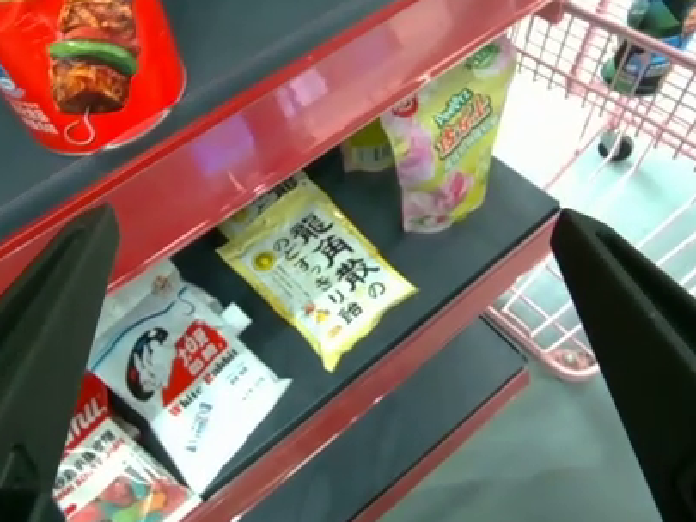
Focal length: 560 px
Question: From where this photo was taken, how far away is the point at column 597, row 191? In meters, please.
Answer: around 1.283 meters

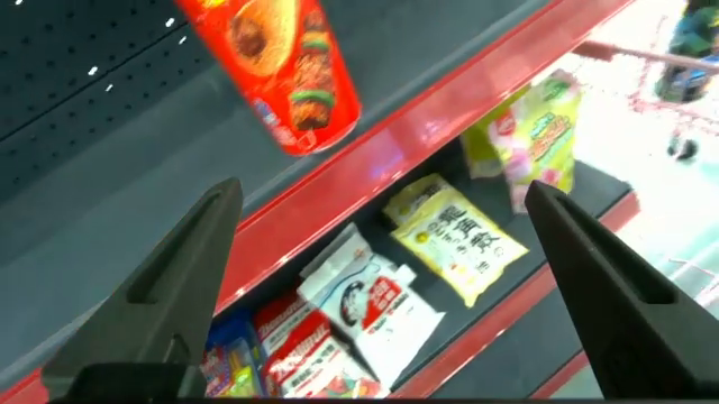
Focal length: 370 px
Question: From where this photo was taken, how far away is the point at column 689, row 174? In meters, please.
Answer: around 1.080 meters

